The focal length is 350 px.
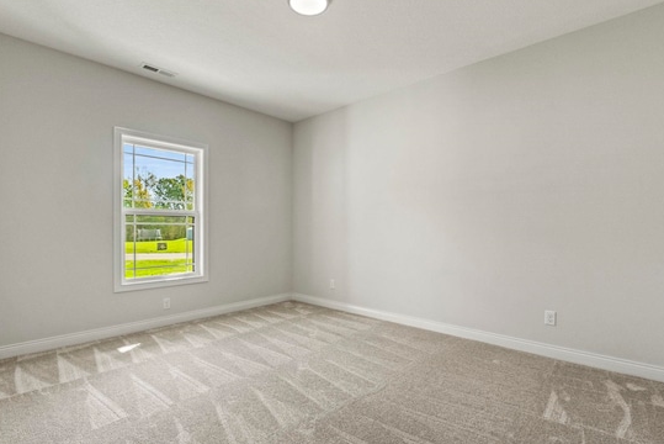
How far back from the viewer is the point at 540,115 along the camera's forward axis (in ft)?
10.3

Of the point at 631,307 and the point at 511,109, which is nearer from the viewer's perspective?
the point at 631,307

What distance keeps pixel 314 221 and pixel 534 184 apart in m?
2.85

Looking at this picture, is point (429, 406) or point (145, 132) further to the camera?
point (145, 132)

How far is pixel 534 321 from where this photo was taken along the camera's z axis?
3137mm

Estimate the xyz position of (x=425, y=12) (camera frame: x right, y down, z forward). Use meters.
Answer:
(0.70, -1.57, 2.70)

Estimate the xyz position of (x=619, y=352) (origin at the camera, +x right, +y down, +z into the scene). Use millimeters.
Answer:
(2227, 1014, 2732)

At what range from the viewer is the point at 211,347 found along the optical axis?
128 inches

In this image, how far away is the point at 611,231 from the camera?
2779 mm

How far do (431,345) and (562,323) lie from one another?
1.11 m

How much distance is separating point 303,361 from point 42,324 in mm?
2378

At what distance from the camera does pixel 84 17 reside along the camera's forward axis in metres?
2.73

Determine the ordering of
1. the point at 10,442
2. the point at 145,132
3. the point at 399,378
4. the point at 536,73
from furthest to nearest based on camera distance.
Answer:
the point at 145,132 → the point at 536,73 → the point at 399,378 → the point at 10,442

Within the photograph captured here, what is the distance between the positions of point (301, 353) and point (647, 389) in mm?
2563

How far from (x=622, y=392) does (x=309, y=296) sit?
3582mm

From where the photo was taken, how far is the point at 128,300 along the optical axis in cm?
365

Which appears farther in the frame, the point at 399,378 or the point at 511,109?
the point at 511,109

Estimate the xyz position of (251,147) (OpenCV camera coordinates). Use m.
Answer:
(-1.12, -1.03, 4.87)

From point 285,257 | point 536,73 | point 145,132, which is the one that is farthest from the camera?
point 285,257

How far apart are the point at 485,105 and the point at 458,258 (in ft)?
5.03

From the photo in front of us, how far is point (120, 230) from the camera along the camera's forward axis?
3604 mm

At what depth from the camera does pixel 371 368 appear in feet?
9.24

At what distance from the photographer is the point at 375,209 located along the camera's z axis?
4.40m
